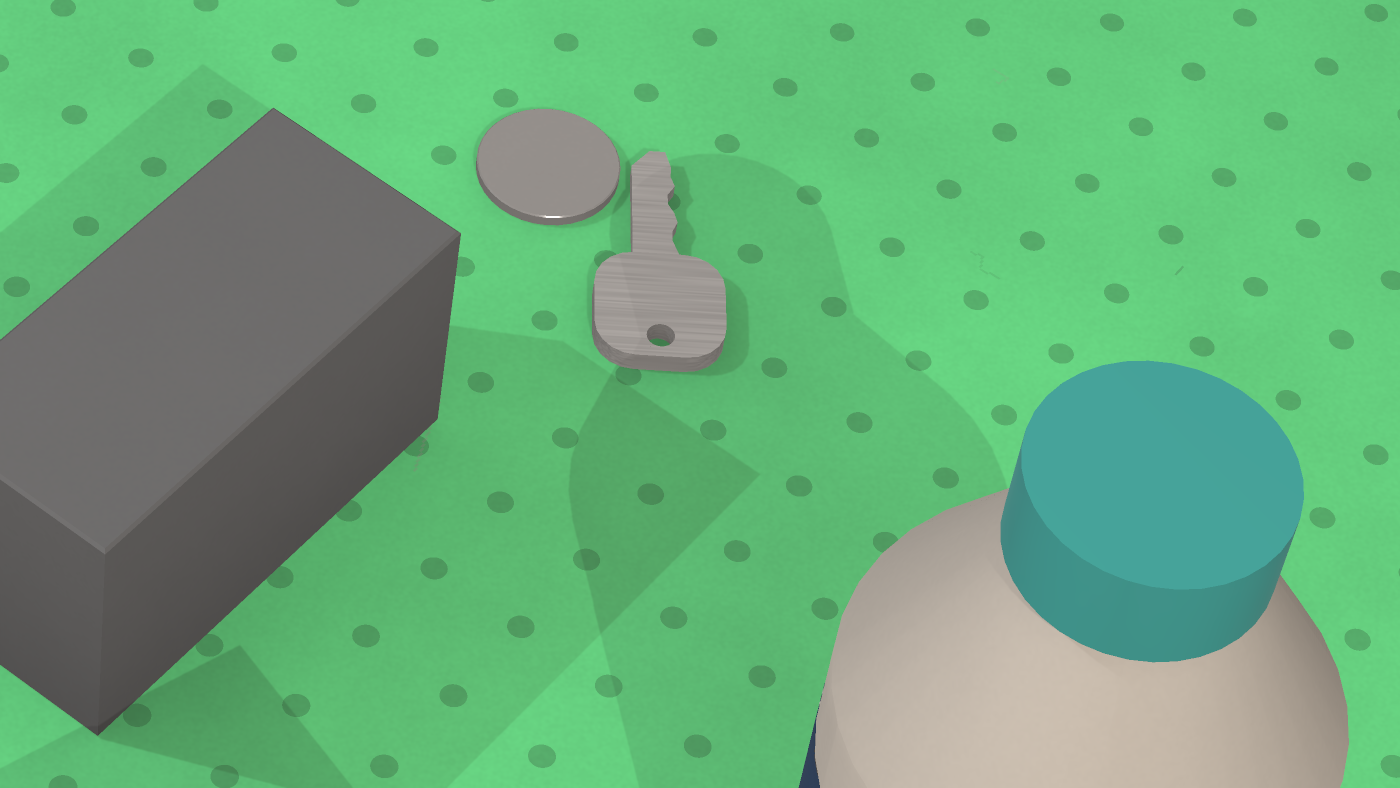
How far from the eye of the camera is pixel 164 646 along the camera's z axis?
0.637 metres

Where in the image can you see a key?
(657, 287)

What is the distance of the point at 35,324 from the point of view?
624 mm

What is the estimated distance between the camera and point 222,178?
643mm

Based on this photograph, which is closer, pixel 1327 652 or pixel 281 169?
pixel 1327 652

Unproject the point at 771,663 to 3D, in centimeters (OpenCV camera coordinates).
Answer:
(1.0, 3.6, 65.5)

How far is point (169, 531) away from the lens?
0.617m

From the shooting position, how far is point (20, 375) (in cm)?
61.9

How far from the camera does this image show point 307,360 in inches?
24.64

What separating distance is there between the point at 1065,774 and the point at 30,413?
0.529 ft

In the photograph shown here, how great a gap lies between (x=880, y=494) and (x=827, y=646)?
0.028 m

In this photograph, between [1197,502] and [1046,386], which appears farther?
[1046,386]

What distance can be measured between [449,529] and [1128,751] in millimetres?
167

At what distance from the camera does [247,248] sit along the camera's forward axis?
0.636 meters

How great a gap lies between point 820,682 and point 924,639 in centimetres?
12.8

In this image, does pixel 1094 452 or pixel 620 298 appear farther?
pixel 620 298

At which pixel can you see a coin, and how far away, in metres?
(548, 166), 0.702 metres

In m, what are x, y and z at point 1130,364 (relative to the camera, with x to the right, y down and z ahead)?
(0.046, -0.003, 0.518)

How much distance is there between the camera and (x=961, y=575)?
0.526m
